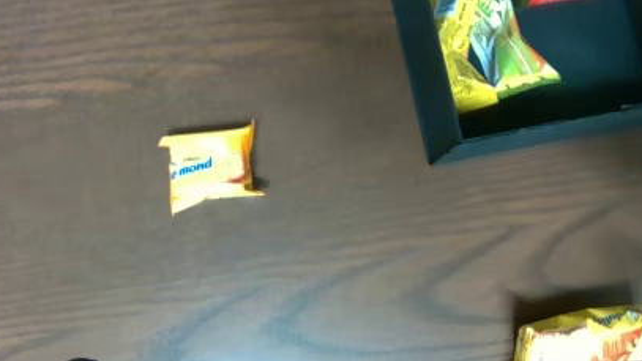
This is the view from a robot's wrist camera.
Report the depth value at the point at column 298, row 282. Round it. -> ~40 centimetres.
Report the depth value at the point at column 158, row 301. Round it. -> ~40 centimetres.
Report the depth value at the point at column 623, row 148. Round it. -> ~42 centimetres.
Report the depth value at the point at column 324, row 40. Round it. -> ~43 centimetres.
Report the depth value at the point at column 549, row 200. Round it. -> ~41 centimetres.
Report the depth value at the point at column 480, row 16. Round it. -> ~40 centimetres.
